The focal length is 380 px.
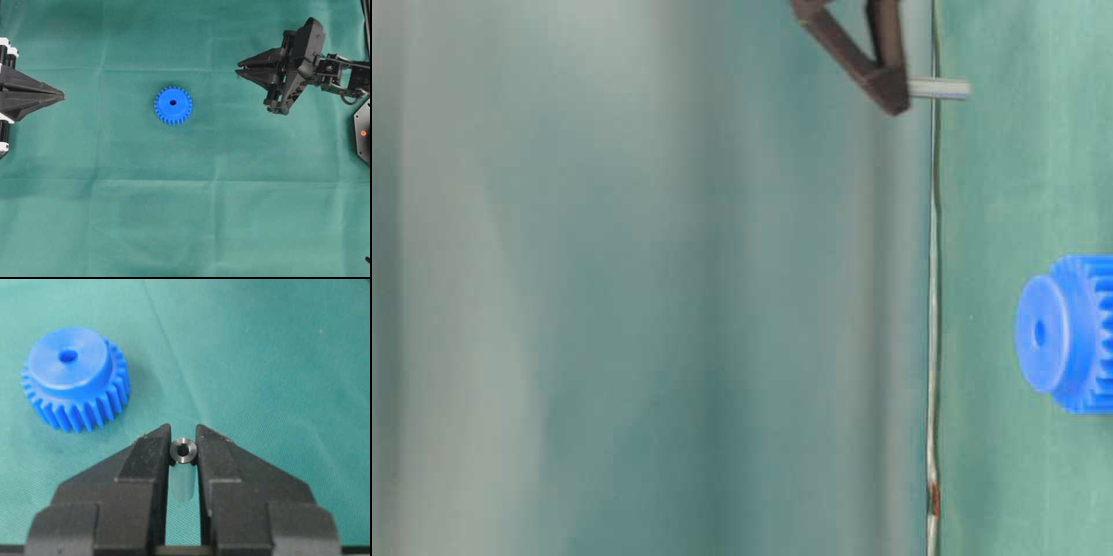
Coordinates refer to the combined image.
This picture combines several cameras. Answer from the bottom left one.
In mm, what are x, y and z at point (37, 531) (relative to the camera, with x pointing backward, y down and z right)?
(-80, 23, -31)

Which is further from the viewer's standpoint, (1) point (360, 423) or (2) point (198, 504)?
(1) point (360, 423)

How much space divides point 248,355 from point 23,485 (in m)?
0.21

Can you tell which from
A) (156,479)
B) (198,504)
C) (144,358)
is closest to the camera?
(156,479)

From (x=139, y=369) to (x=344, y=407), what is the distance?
0.564ft

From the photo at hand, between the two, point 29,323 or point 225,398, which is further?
point 29,323

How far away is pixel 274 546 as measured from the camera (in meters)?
0.08

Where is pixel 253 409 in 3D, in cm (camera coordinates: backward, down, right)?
(-30.1, -1.1, 5.7)

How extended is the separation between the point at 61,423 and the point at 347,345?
254 millimetres

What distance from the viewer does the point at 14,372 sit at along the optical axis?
1.063 feet

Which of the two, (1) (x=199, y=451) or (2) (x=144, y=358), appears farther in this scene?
(2) (x=144, y=358)

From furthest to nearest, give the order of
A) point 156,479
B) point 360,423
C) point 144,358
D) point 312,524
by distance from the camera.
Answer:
point 144,358
point 360,423
point 156,479
point 312,524

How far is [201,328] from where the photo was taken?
0.35m

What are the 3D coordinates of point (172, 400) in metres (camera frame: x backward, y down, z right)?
(-0.306, -0.018, -0.008)

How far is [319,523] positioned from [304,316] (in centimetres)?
31.5

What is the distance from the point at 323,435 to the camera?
0.943 feet

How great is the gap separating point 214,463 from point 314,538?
3.7 centimetres

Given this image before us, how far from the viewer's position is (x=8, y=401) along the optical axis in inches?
12.13

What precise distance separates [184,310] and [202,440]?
10.23 inches

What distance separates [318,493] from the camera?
0.862ft

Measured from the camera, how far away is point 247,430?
0.29 metres

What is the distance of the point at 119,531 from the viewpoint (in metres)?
0.08

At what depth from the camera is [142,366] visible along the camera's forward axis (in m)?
0.33
